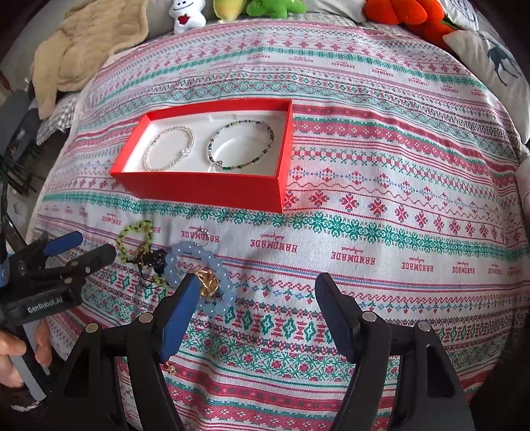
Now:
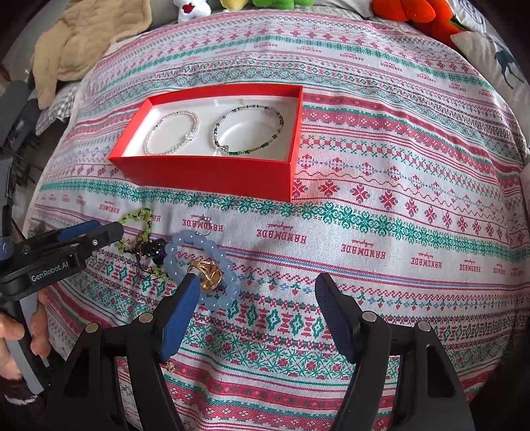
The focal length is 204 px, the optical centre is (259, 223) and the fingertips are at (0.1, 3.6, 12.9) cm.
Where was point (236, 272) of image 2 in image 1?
[232, 280]
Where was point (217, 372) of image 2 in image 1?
[215, 374]
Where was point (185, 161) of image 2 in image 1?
[181, 177]
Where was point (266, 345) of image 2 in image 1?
[261, 348]
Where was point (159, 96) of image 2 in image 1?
[156, 111]
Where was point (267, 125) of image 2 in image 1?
[259, 139]
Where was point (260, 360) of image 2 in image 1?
[255, 362]
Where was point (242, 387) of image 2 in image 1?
[239, 388]
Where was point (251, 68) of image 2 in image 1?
[245, 81]
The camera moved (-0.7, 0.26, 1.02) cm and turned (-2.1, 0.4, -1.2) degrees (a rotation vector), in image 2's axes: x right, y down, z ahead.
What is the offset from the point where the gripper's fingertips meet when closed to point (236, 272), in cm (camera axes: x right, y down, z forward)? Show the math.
In image 1: (232, 280)
Lens distortion: small
Without the rotation = (232, 280) rotated by (2.1, -0.4, 1.2) degrees = (230, 271)
Disparity in x = 230 - 236 = -6 px, too small to triangulate
Depth ~ 16.6 cm
Right of the camera = (x - centre x) * depth / focal length = (236 - 259) * 16.6 / 204 = -1.9 cm
Down from the camera = (y - centre y) * depth / focal length = (272 - 223) * 16.6 / 204 = 4.0 cm
Offset = (right, down, depth) - fingertips = (-1.9, 4.0, 16.6) - (0.1, 3.6, 12.9) = (-2.0, 0.4, 3.7) cm
Would the fingertips close on that exact spot? no
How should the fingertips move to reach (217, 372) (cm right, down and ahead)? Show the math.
In image 1: (215, 374)
Lens distortion: too large to triangulate
Depth ~ 12.6 cm
Right of the camera ~ -3.3 cm
Down from the camera ~ 11.6 cm
Offset = (right, down, depth) - fingertips = (-3.3, 11.6, 12.6) - (0.1, 3.6, 12.9) = (-3.4, 8.0, -0.3) cm
Would the fingertips close on that exact spot? no
